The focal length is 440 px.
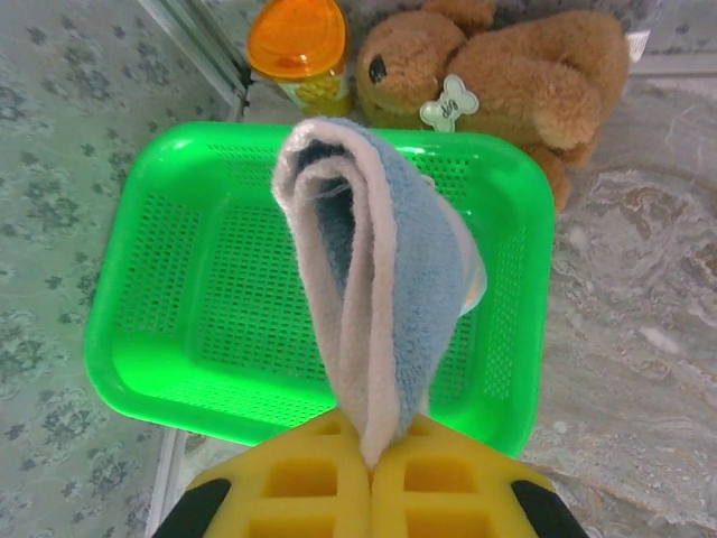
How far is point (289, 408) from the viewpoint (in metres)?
0.388

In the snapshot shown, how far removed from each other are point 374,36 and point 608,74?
0.647 ft

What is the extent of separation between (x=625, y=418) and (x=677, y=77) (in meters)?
0.326

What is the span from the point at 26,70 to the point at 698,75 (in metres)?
0.578

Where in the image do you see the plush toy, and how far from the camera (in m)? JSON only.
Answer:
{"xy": [504, 67], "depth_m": 0.337}

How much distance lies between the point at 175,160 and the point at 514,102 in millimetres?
306

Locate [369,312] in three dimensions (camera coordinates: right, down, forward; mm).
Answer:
(1, 7, 74)

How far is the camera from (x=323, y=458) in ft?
0.233

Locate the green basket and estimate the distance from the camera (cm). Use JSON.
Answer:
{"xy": [168, 280], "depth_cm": 44.3}

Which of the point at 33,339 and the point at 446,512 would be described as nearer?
the point at 446,512

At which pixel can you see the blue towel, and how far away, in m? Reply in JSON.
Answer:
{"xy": [394, 280], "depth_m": 0.072}

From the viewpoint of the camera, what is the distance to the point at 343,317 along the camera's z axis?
7.5cm

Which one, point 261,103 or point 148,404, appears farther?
point 261,103

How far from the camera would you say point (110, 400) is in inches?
14.39

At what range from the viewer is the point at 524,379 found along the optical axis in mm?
304

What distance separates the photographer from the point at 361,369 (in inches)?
2.92

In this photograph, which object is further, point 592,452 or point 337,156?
point 592,452

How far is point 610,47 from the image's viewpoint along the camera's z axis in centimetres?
33.9

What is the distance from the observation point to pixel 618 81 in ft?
1.180

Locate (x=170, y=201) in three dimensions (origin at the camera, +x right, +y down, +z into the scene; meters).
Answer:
(-0.193, -0.068, 0.438)
